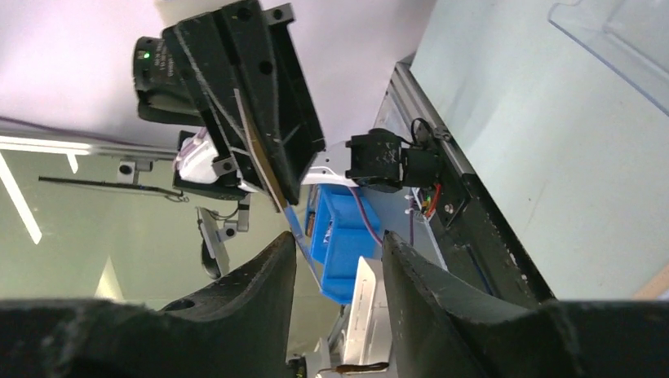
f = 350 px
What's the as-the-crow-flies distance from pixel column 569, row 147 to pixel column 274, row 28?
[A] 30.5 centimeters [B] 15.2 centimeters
A

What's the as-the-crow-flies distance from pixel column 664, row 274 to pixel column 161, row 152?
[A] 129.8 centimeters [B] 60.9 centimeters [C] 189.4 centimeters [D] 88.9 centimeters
D

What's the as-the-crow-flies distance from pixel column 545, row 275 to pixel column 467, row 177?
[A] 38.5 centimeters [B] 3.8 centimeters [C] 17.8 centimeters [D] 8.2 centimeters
C

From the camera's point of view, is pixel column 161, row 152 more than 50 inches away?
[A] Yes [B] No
B

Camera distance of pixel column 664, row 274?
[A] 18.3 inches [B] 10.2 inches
B

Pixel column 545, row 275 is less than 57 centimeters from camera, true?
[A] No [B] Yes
B

